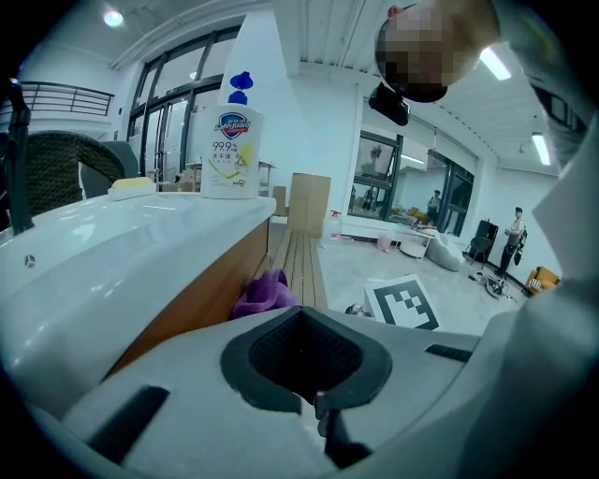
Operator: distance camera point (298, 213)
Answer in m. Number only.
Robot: 2.3
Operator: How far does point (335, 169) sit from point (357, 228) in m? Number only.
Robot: 1.1
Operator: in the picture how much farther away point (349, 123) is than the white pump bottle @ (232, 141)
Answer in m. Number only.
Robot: 1.6
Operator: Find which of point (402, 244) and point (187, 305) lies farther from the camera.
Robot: point (402, 244)
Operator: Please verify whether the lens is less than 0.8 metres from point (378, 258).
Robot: no
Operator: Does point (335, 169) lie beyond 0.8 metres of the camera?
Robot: yes
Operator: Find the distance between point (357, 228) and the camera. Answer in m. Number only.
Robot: 2.3
